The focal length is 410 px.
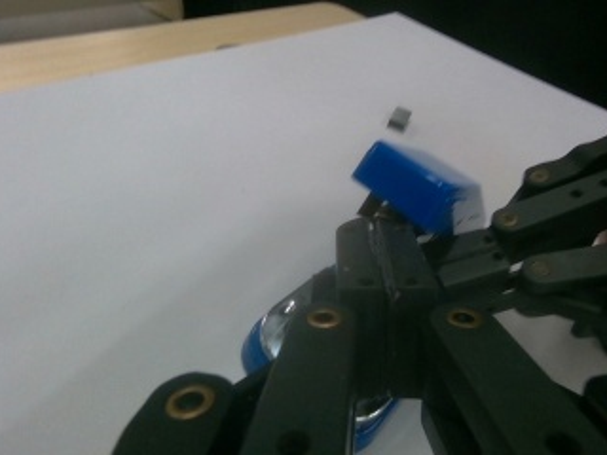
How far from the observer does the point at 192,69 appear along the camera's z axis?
308mm

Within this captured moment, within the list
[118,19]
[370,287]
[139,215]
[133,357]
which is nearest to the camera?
[370,287]

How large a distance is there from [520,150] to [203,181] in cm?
25.0

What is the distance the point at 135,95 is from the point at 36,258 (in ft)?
0.448

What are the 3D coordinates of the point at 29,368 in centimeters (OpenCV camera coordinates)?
(-9.0, 4.6, 14.0)

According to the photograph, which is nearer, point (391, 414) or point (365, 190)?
point (391, 414)

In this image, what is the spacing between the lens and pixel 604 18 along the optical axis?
611 millimetres

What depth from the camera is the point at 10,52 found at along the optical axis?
31.4 cm

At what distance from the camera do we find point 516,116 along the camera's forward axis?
14.43 inches

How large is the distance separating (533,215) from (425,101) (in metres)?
0.253

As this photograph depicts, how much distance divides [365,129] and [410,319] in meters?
0.248

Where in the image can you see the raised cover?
(416,186)

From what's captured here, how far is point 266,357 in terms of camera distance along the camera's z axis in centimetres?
13.9

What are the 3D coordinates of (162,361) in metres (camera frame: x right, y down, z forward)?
(-0.050, 0.048, 0.149)

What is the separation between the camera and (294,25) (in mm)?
472

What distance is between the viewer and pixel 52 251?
6.84 inches

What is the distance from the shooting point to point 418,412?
0.151 metres

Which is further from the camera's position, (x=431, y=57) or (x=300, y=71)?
(x=431, y=57)
